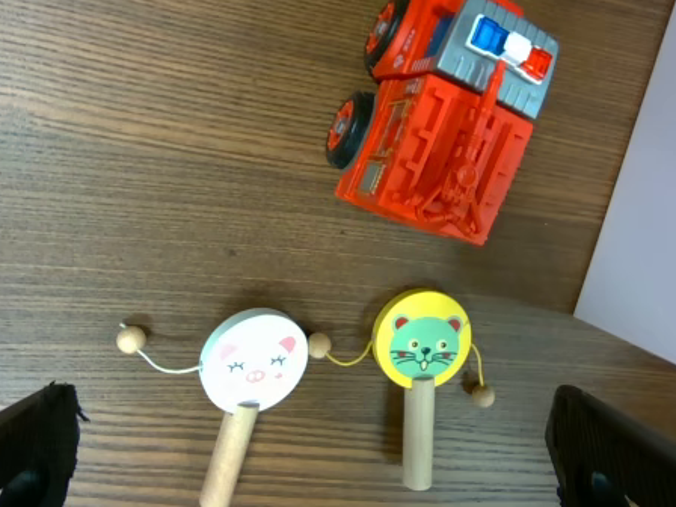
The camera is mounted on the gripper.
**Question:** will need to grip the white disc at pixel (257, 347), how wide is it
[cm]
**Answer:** 4.8 cm

